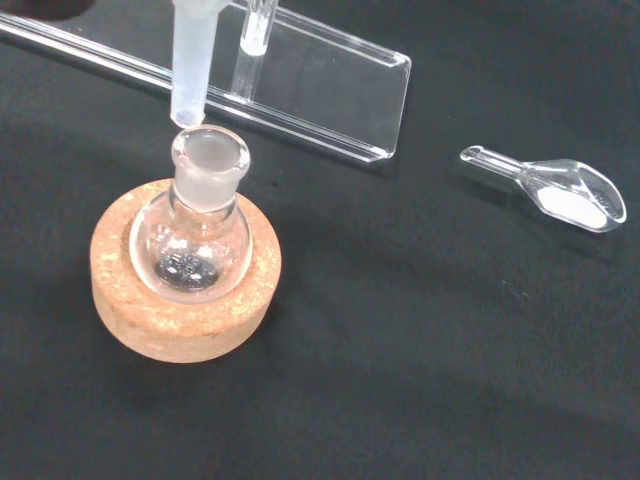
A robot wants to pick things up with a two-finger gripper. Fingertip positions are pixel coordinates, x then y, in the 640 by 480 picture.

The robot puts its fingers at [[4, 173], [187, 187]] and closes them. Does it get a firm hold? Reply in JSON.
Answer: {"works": false, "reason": "finger_hits_object"}

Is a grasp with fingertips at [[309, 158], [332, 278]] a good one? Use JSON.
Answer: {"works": false, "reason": "misses"}

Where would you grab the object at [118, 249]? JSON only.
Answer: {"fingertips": [[101, 189], [276, 167]]}

